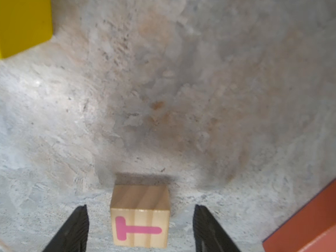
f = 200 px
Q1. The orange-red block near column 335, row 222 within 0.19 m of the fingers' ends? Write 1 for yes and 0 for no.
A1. 1

